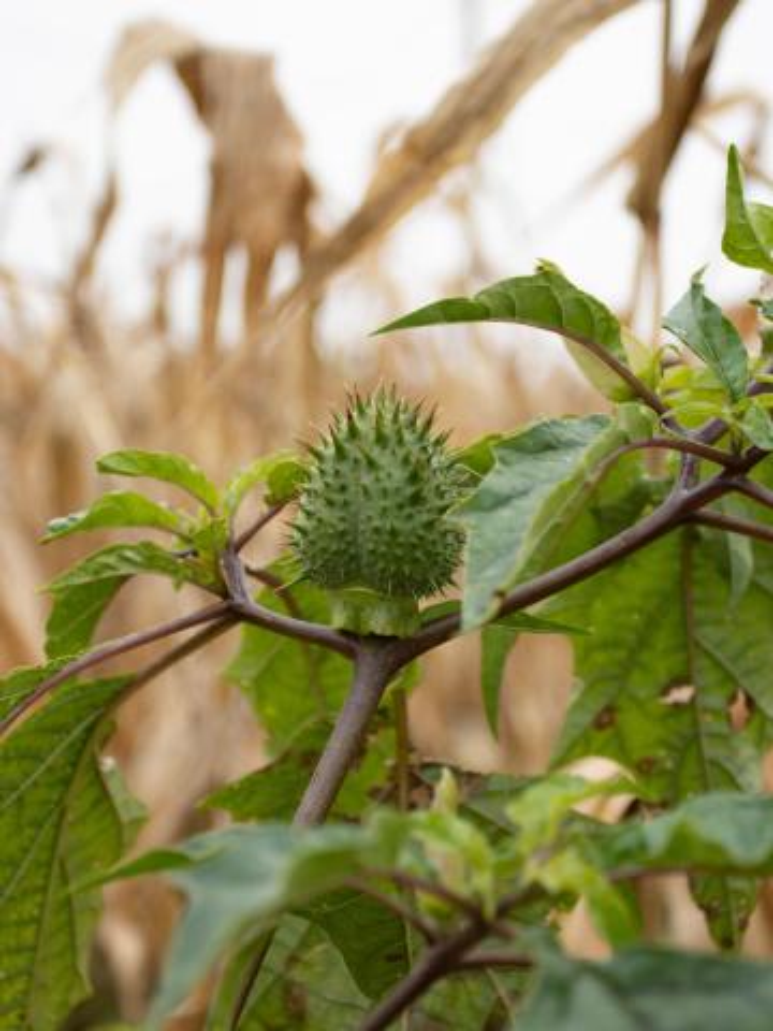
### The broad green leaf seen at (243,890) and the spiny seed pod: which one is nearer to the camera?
the broad green leaf

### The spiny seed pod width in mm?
40 millimetres

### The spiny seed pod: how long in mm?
59 millimetres

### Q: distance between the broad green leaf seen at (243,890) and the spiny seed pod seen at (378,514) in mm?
179 millimetres

